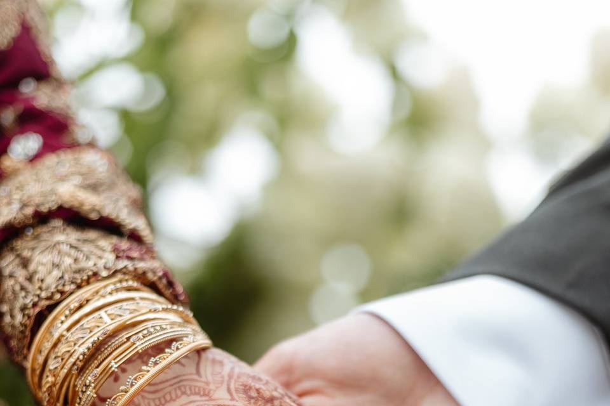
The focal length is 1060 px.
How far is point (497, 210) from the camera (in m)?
0.67
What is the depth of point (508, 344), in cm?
51.9
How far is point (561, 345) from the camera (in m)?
0.51
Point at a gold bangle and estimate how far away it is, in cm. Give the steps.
Location: (88, 323)
Endpoints: (33, 380), (151, 293)
Size in the image = √((151 - 33)² + (380 - 293)²) = 147 px
True size ≈ 6.3 cm
Depth = focal length × true size / size in the image = 1060 × 6.3 / 147 = 45.4 cm
